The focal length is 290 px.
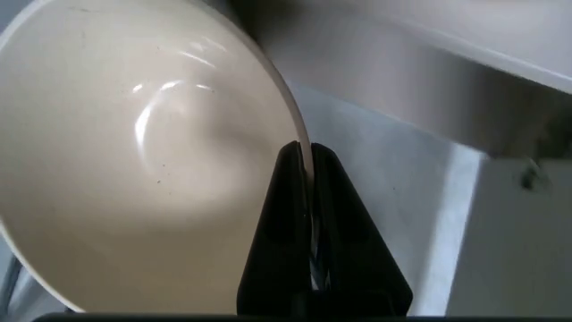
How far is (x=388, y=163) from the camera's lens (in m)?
0.614

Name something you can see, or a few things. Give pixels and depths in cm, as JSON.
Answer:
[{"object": "bowl", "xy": [133, 152], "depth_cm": 17.7}]

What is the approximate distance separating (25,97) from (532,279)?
1.512ft

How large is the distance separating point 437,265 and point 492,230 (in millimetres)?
260

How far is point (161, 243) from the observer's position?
169 millimetres

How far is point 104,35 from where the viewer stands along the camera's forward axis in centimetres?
14.5

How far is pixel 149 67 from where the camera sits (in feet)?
0.525

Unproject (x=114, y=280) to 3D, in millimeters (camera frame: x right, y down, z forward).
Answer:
(-89, 63, 152)

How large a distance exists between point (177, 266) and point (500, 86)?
1.590 feet

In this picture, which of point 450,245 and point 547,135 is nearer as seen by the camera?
point 547,135

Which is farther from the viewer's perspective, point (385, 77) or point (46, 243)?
point (385, 77)

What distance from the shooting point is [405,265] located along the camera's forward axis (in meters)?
0.630

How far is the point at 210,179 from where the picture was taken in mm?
175

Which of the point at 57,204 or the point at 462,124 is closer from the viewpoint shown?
the point at 57,204

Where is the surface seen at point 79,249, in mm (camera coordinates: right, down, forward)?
(-110, 48, 155)

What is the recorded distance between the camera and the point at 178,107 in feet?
0.559

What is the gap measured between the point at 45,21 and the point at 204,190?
111 mm

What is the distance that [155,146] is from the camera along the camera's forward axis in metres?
0.177
